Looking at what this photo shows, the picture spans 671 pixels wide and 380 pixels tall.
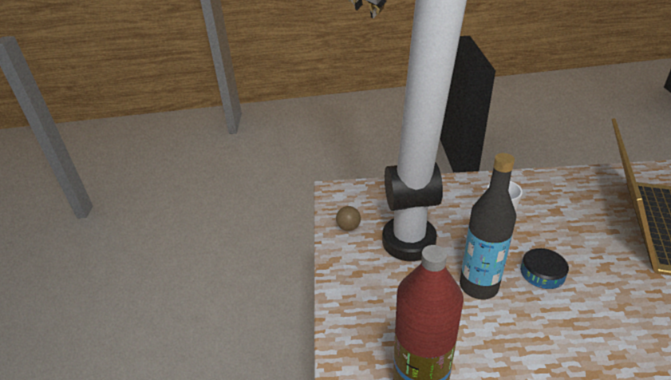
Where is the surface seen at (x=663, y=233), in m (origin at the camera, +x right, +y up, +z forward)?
(0.697, -0.093, 1.016)

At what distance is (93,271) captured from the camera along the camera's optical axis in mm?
2285

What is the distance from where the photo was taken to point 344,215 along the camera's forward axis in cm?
105.4

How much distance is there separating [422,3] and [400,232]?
489 mm

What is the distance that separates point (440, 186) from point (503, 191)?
0.480 feet

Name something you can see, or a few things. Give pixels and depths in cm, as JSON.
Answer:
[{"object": "ball", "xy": [348, 218], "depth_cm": 105.1}, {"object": "bottle", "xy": [489, 234], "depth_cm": 81.6}, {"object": "can", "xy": [544, 268], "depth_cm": 92.6}]

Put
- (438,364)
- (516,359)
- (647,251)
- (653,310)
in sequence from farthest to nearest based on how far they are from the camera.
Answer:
(647,251) → (653,310) → (516,359) → (438,364)

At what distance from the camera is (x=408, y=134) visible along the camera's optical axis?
0.815 m

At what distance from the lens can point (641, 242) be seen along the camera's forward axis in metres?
1.017

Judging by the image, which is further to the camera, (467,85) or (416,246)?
(467,85)

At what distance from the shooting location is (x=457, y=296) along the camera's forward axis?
0.616m

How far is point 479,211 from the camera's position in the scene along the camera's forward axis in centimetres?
81.5

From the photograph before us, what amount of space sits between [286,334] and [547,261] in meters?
1.265

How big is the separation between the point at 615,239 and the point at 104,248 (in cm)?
224.6

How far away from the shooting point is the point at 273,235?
7.953 feet

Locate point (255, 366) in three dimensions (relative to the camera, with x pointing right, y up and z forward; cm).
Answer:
(-30.6, -68.0, 184.0)

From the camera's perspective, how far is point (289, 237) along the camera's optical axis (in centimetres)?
240.5

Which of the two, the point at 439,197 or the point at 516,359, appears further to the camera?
the point at 439,197
